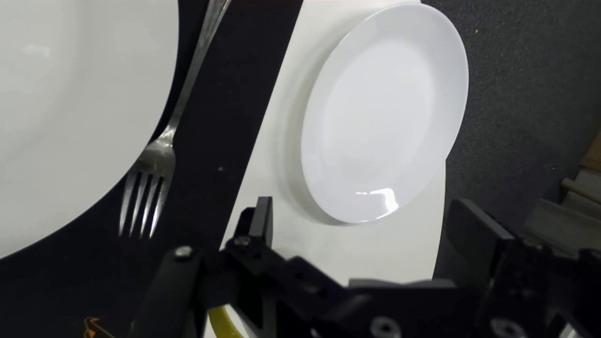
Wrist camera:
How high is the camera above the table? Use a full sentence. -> The camera is 203 mm above the table.
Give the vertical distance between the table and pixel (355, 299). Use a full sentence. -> Relative to the table, the height of pixel (355, 299) is 161 mm.
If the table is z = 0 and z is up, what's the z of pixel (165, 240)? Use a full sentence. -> Relative to the table, the height of pixel (165, 240) is 0 mm.
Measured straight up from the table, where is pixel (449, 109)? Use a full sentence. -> Pixel (449, 109) is 16 mm above the table.
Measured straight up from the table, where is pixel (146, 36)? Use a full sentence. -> Relative to the table, the height of pixel (146, 36) is 18 mm.
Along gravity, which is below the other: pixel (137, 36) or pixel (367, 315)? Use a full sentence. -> The one that's lower is pixel (137, 36).
